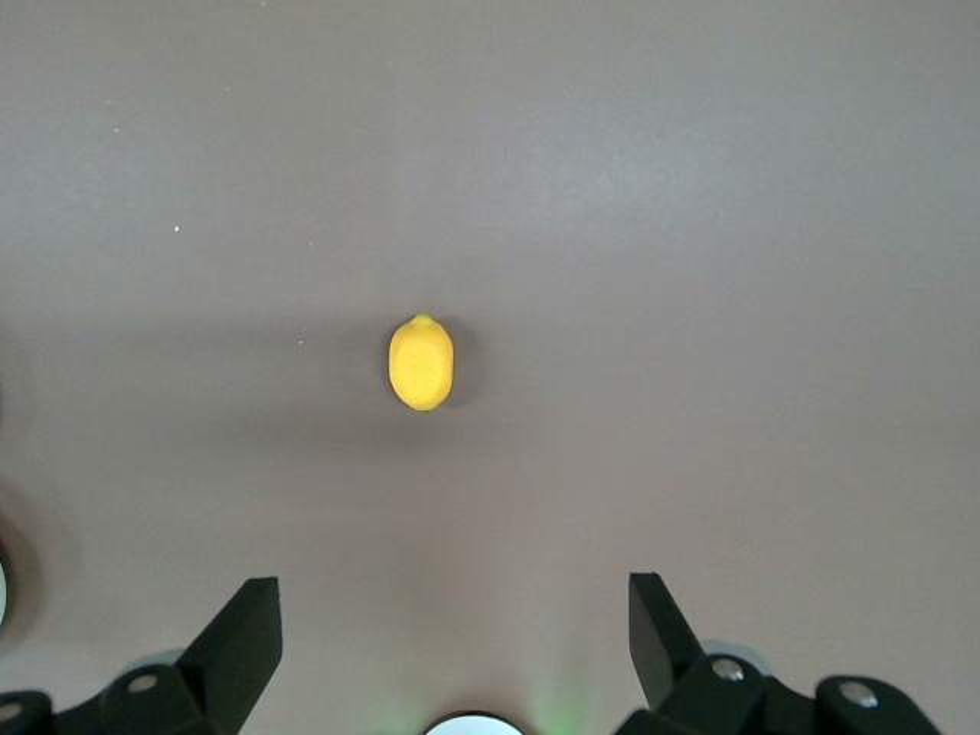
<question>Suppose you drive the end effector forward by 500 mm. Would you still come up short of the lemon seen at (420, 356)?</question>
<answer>nope</answer>
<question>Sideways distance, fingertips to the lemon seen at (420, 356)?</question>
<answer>left 5.2 cm</answer>
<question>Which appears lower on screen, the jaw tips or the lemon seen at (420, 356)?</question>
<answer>the jaw tips</answer>
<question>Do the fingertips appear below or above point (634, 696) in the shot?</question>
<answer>above</answer>
